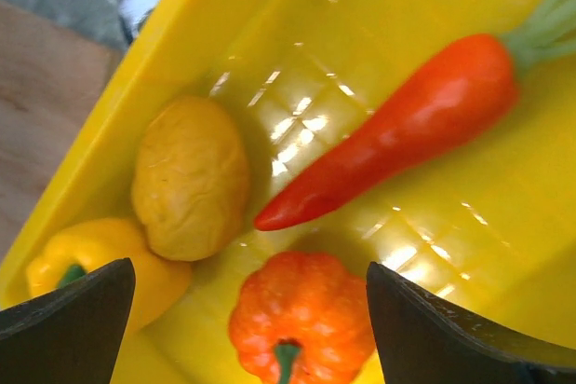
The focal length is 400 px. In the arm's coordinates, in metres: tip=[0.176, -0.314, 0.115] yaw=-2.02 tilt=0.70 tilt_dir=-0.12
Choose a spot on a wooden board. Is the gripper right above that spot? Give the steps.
Wooden board: at (5, 76)
Where the gripper would land: (291, 226)
Gap right in the image ≈ -0.207 m
Gap up in the image ≈ 0.086 m
Image right, in the arm's axes = (cos(yaw), sin(yaw)) = (cos(-2.02), sin(-2.02)) = (-0.434, -0.901)
Image up, in the arm's axes = (-sin(yaw), cos(yaw)) = (0.901, -0.434)
Move = gap right * image right + gap up * image up = -0.207 * (-0.434, -0.901) + 0.086 * (0.901, -0.434) = (0.167, 0.149) m
New position = tip + move = (0.176, -0.314) + (0.167, 0.149) = (0.343, -0.165) m
Distance to move = sqrt(0.167^2 + 0.149^2) = 0.224 m
Lined up (within 0.02 m)? 0.224 >= 0.02, so no
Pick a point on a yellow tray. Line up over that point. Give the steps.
Yellow tray: at (517, 225)
Where the gripper would land: (291, 226)
Gap right in the image ≈ 0.116 m
Gap up in the image ≈ 0.004 m
Image right, in the arm's axes = (cos(yaw), sin(yaw)) = (cos(-2.02), sin(-2.02)) = (-0.434, -0.901)
Image up, in the arm's axes = (-sin(yaw), cos(yaw)) = (0.901, -0.434)
Move = gap right * image right + gap up * image up = 0.116 * (-0.434, -0.901) + 0.004 * (0.901, -0.434) = (-0.047, -0.106) m
New position = tip + move = (0.176, -0.314) + (-0.047, -0.106) = (0.129, -0.420) m
Distance to move = sqrt((-0.047)^2 + (-0.106)^2) = 0.116 m
Lined up already (within 0.02 m)? 0.116 >= 0.02, so no
